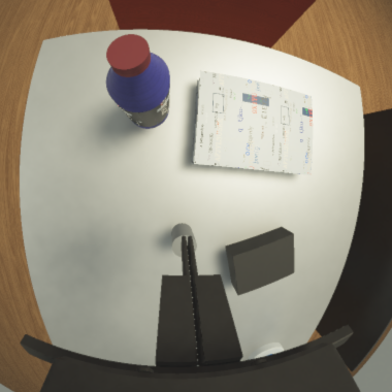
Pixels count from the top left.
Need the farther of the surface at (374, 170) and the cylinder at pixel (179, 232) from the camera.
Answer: the surface at (374, 170)
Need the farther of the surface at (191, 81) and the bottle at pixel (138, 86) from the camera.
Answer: the surface at (191, 81)
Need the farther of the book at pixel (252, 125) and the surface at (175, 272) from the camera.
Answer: the surface at (175, 272)
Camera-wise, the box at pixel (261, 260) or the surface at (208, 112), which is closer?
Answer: the surface at (208, 112)
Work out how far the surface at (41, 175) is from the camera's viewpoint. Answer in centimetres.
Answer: 24.3 cm
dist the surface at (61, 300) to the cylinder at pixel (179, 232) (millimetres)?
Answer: 283 mm
